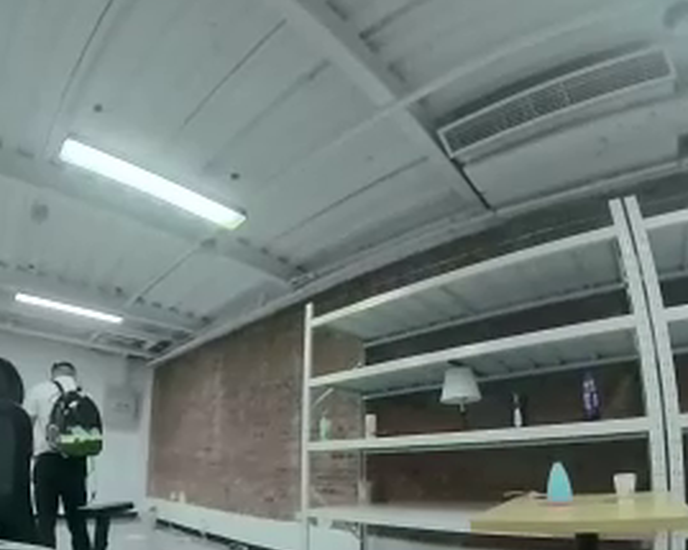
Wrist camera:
(1) Which is nearer to the camera, would you say: the surface at (684, 354) or the surface at (208, 172)?
Solution: The surface at (684, 354) is nearer the lens.
(2) Which is nearer to the camera, would you say: the surface at (553, 489) or the surface at (543, 72)?
Solution: The surface at (553, 489) is nearer the lens.
(3) Find the real distance, not the image one, between the surface at (372, 423) and the surface at (208, 172). Report lengths in m. No need to be exact.
Solution: Straight line: 2.1 metres.
(4) Depth to the surface at (569, 188), please. Report lengths in m. No need to be exact.
Solution: Approximately 2.3 metres.
